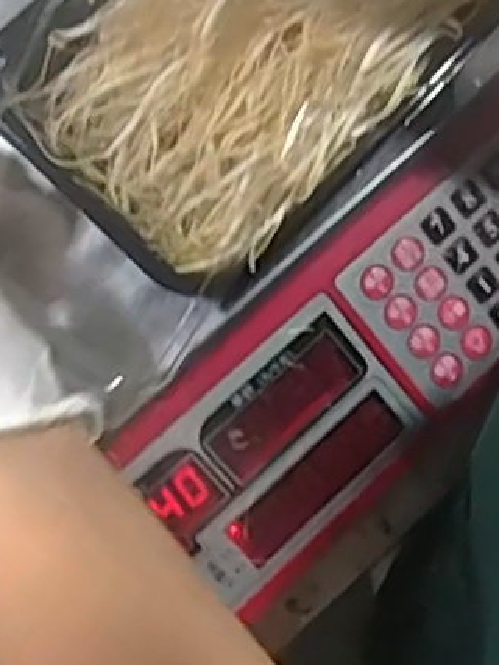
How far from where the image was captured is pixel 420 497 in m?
0.442

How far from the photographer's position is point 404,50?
30.8cm

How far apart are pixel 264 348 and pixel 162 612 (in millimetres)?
126

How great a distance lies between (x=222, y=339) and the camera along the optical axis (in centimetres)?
37.3

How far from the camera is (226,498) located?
15.74 inches

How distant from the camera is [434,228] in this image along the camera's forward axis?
1.309 feet

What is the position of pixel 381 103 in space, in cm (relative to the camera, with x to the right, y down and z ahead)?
(4.4, -7.7, 31.0)

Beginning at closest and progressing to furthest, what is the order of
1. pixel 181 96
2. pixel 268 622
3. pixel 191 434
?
pixel 181 96, pixel 191 434, pixel 268 622

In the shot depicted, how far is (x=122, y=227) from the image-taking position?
0.306m

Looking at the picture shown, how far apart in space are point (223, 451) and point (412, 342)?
0.299ft

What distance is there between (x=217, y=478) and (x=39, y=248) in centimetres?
11.7

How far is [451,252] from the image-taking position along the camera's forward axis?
402mm

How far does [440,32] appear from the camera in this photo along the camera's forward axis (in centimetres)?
30.7

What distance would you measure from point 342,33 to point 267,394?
6.28 inches

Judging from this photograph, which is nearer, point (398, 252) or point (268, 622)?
point (398, 252)

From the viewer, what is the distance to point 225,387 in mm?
387

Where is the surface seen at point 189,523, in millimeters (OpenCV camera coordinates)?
(-24, 75, 397)

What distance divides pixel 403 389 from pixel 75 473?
0.163 m

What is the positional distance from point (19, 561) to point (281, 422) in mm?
149

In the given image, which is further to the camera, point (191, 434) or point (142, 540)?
point (191, 434)

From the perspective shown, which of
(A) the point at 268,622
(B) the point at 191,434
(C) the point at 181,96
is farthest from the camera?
(A) the point at 268,622

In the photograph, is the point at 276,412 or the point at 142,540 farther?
the point at 276,412

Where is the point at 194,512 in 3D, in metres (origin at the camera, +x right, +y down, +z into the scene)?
(-0.022, 0.071, 0.397)
